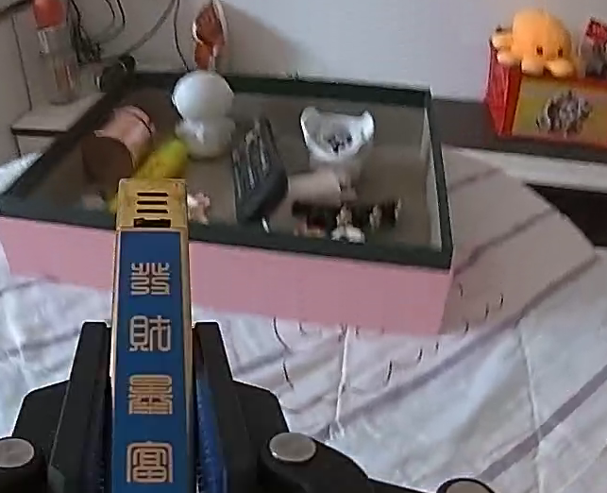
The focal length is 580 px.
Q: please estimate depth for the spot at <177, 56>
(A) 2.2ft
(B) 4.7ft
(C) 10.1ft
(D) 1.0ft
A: B
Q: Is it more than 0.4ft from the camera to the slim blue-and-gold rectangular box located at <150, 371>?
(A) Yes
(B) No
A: B
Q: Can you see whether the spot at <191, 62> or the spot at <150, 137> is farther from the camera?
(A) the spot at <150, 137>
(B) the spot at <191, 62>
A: B
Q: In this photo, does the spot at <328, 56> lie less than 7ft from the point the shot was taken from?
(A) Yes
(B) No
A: A
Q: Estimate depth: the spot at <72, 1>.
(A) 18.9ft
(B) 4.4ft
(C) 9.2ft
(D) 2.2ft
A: B
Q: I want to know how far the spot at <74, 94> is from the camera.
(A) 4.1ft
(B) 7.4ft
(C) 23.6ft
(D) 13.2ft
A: A
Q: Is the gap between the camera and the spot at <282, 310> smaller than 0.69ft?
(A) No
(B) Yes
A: A
